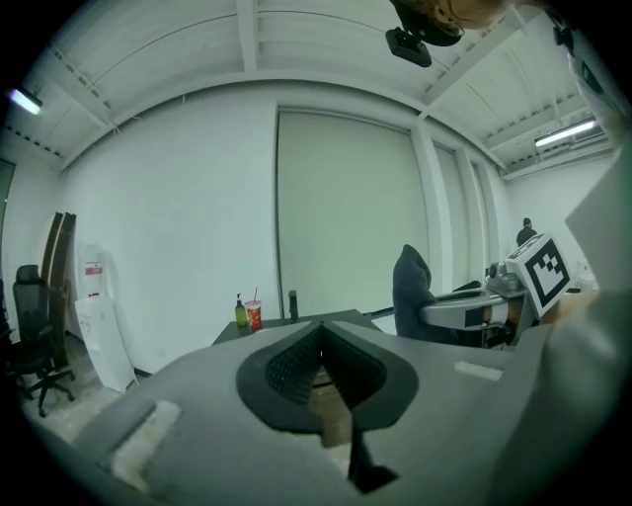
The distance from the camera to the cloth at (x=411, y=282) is 6.3 inches.
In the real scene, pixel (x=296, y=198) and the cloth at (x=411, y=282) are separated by 43.4 inches, point to point.
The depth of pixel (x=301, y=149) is 44.3 inches.
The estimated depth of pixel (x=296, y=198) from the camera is 44.5 inches.
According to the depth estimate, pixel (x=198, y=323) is 31.0 inches from the camera.
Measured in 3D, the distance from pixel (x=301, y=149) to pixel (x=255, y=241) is 34.4 inches.
